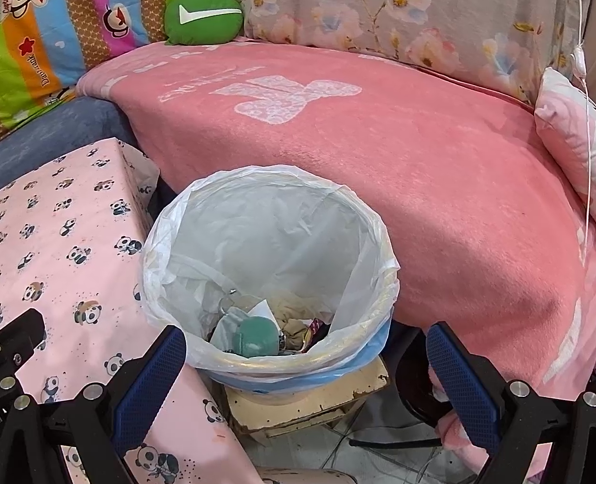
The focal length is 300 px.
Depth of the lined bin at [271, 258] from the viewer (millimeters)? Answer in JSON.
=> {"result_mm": 454}
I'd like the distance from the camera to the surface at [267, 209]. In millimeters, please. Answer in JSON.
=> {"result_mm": 398}
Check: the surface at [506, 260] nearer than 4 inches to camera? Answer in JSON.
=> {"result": false}
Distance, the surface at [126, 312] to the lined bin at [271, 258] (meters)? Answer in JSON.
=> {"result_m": 0.250}
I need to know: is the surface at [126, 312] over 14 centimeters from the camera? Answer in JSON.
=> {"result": true}
